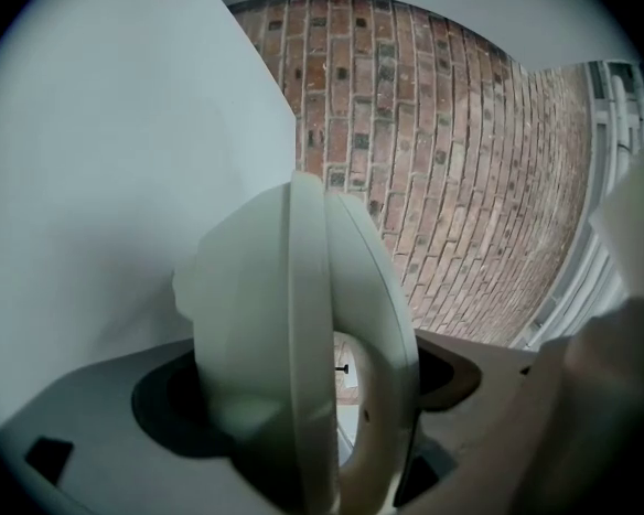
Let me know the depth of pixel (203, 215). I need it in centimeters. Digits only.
10.6
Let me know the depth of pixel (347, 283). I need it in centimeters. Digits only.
6.4
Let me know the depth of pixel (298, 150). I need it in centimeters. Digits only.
37.2
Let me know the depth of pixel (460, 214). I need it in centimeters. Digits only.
43.9
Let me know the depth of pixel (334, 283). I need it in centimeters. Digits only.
6.4
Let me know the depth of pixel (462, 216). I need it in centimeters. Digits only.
44.2
